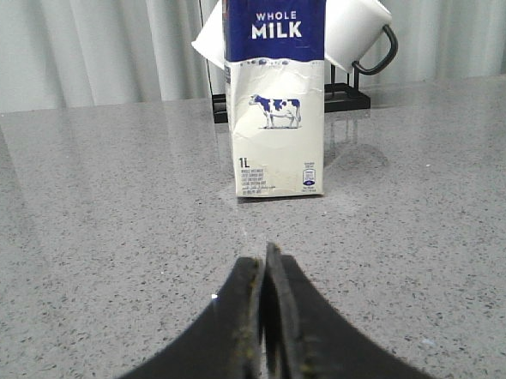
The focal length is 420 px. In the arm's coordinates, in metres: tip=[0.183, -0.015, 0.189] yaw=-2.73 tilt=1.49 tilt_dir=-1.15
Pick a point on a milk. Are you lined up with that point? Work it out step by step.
Milk: pixel (274, 36)
Spot straight below the gripper: below the picture
Offset right in the picture ≈ 0.012 m
Offset up in the picture ≈ 0.226 m
Picture right, in the arm's axes = (cos(yaw), sin(yaw)) = (cos(-2.73), sin(-2.73)) = (-0.916, -0.400)
Picture up, in the arm's axes = (-sin(yaw), cos(yaw)) = (0.400, -0.916)
Move = offset right × picture right + offset up × picture up = 0.012 × (-0.916, -0.400) + 0.226 × (0.400, -0.916) = (0.079, -0.212) m
Goal = tip + move = (0.183, -0.015) + (0.079, -0.212) = (0.262, -0.227) m
Distance to move = √(0.079² + (-0.212)²) = 0.226 m
Lined up (within 0.02 m)? 0.226 ≥ 0.02, so no
